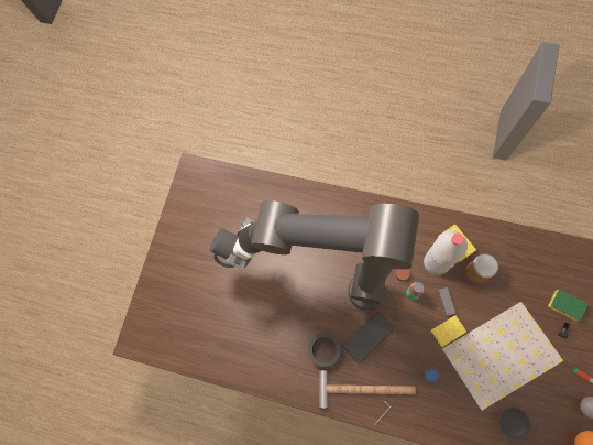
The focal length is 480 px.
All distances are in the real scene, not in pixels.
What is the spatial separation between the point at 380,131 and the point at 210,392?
1.622 m

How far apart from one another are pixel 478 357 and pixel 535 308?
24.2 centimetres

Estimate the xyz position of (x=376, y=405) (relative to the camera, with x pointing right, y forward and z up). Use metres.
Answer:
(0.250, 1.487, -0.570)

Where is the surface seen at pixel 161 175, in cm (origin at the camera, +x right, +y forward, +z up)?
(-75.9, 270.2, 26.2)

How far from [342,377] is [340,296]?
0.838ft

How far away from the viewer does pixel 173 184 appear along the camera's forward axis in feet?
5.818

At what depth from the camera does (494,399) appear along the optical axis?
1.458 meters

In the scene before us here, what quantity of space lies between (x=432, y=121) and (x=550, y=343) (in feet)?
4.824

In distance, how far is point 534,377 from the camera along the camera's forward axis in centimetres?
146.5

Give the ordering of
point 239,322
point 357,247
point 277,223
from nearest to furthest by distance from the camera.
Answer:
point 357,247, point 277,223, point 239,322

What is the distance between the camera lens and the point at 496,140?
8.295 feet

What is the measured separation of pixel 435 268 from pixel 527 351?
1.262 ft

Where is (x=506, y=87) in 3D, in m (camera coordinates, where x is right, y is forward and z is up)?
(1.152, 2.645, 0.739)

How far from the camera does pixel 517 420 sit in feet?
4.698

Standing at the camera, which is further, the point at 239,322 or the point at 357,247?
the point at 239,322

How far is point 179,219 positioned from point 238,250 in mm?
588

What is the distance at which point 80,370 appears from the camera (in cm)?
243.3

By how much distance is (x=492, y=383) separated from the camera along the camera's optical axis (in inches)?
57.93

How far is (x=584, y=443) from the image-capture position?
134.4 centimetres

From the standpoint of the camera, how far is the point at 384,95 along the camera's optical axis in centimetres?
270.6

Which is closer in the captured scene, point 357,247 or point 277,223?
point 357,247

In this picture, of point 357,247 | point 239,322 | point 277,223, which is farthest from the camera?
point 239,322
